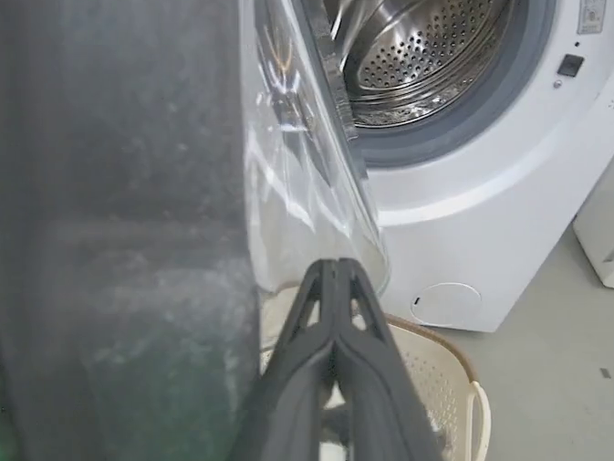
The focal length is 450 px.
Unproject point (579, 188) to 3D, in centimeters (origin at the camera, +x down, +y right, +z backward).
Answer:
(-5.4, 34.7, -54.2)

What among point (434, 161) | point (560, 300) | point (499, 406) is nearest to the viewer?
point (434, 161)

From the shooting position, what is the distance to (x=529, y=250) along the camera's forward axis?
61.7 cm

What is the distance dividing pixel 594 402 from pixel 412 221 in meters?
0.469

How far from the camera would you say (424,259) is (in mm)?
645

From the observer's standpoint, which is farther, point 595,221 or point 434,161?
point 595,221

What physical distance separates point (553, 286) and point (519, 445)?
0.393m

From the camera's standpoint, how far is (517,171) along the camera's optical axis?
543mm

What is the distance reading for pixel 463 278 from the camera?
26.19 inches

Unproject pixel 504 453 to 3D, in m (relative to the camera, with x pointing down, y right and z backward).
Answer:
(0.330, 0.290, -0.625)

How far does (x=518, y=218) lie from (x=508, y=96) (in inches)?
6.78

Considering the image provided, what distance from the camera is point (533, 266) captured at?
638mm

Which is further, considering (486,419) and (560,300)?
(560,300)

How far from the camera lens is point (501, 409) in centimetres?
67.8

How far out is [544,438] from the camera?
64.7cm

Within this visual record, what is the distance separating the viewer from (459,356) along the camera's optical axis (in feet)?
1.830

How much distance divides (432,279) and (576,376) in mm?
341

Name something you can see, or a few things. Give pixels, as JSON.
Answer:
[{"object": "door", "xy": [39, 201]}]
